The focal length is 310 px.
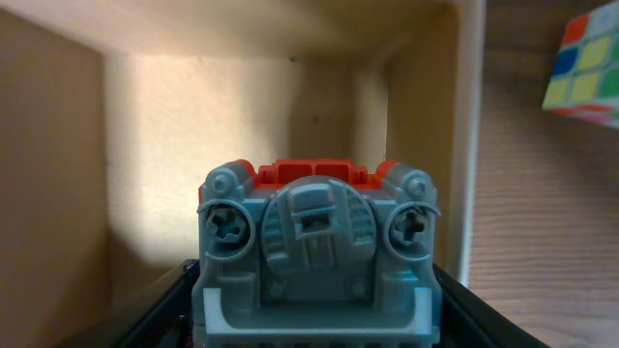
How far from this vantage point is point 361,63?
0.196m

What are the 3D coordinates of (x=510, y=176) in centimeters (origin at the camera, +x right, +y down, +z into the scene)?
(13.4, 0.2, 20.5)

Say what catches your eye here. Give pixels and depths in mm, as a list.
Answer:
- grey-and-red plastic toy vehicle (314, 246): 71 mm

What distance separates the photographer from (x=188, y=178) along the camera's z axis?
0.658 ft

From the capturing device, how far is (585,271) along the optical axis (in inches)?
8.32

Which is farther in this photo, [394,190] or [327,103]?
[327,103]

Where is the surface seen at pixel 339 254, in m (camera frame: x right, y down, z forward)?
(0.008, 0.019, 0.072)

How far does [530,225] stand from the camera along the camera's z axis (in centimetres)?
20.8

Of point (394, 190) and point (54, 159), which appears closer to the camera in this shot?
point (394, 190)

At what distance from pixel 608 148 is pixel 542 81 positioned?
6.4cm

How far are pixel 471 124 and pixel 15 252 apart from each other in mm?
192

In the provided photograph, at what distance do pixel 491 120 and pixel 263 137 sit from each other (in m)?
0.148

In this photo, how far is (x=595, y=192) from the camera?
0.207 metres

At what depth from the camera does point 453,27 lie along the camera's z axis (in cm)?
10.8

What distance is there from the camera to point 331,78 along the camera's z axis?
0.196 metres

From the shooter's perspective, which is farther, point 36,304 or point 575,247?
point 575,247

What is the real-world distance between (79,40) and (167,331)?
0.171 m

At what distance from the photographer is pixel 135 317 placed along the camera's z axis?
0.060 metres
